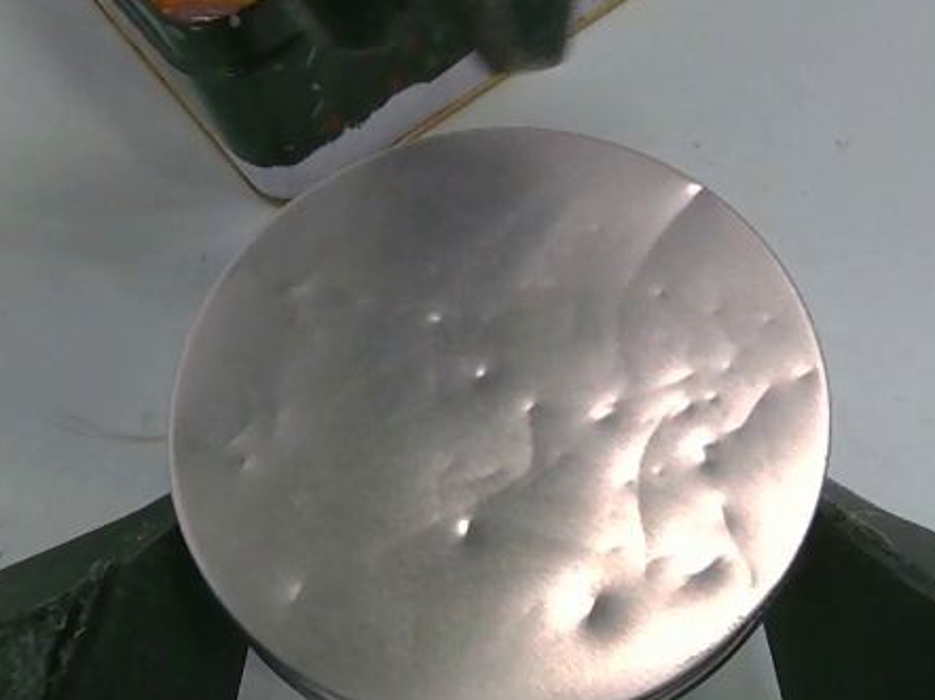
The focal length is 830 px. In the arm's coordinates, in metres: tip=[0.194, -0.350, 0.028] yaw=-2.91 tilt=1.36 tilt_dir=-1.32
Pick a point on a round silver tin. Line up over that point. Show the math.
Round silver tin: pixel (502, 421)
Where the gripper would land: (506, 472)
Gap right in the picture ≈ 0.004 m
Gap up in the picture ≈ -0.013 m (as if seen from straight overhead; perspective puts the point's pixel above the landing spot)
Picture right, in the arm's axes = (cos(yaw), sin(yaw)) = (cos(-2.91), sin(-2.91)) = (-0.973, -0.230)
Picture up, in the arm's axes = (-sin(yaw), cos(yaw)) = (0.230, -0.973)
Move = gap right · picture right + gap up · picture up = 0.004 · (-0.973, -0.230) + (-0.013) · (0.230, -0.973) = (-0.007, 0.012) m
New position = tip + move = (0.194, -0.350) + (-0.007, 0.012) = (0.187, -0.338) m
Distance to move = √((-0.007)² + 0.012²) = 0.014 m
Lined up already (within 0.02 m)? 0.014 < 0.02, so yes
